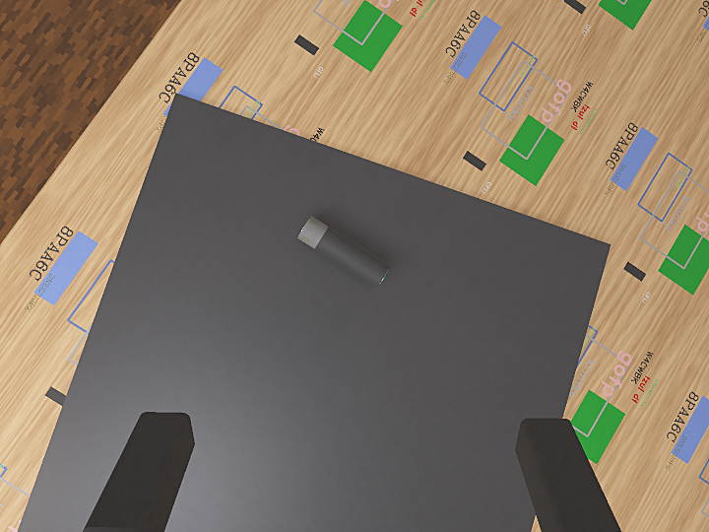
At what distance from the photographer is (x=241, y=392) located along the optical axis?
374 millimetres

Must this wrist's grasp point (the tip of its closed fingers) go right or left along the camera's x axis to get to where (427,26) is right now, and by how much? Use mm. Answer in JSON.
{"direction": "right", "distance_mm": 55}

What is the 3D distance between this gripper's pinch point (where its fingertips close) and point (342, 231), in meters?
0.292

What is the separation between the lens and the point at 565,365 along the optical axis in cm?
40.1

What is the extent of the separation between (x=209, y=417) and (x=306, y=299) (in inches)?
4.09

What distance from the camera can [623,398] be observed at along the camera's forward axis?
0.407 metres

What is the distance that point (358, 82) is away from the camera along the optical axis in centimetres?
39.8

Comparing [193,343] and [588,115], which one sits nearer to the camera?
[193,343]

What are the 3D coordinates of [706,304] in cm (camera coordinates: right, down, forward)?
(27.3, 3.0, 41.9)

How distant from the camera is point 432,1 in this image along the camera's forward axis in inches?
16.04

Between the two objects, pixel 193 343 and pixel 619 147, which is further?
pixel 619 147

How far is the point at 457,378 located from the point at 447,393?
13mm

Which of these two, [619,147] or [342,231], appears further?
[619,147]

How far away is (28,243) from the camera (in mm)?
366

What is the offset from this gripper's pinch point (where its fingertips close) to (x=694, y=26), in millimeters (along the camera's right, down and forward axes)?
(271, -222, 330)

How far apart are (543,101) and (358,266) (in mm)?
194

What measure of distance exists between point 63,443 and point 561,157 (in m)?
0.409

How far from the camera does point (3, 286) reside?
14.28 inches

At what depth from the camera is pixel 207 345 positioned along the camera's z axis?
373 millimetres

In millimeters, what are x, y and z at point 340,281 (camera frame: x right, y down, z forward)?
(-10, 11, 386)

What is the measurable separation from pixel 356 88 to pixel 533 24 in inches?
5.81

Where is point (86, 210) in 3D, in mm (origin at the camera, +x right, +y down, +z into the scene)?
(-184, -38, 371)

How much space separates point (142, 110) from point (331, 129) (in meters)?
0.133

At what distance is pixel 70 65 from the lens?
1.233 m

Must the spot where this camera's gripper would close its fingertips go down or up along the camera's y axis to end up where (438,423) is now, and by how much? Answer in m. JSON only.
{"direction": "down", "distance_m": 0.082}
